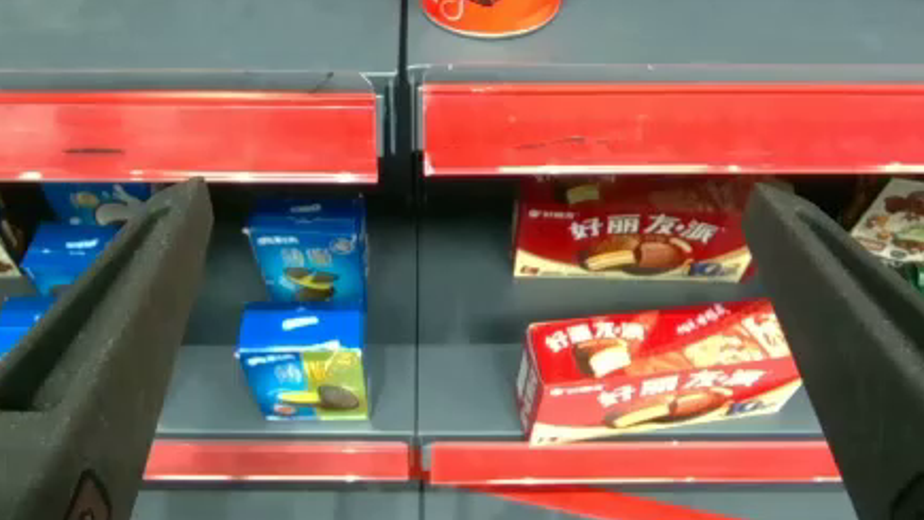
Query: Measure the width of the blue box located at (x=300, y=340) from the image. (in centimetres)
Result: Close to 9.2 cm.
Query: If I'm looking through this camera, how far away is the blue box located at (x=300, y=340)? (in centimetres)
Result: The camera is 51.8 cm from the blue box located at (x=300, y=340).
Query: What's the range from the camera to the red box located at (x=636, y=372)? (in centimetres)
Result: I'd say 52.3 cm.
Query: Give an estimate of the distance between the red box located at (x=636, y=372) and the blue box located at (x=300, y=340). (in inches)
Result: That's roughly 10.0 in.
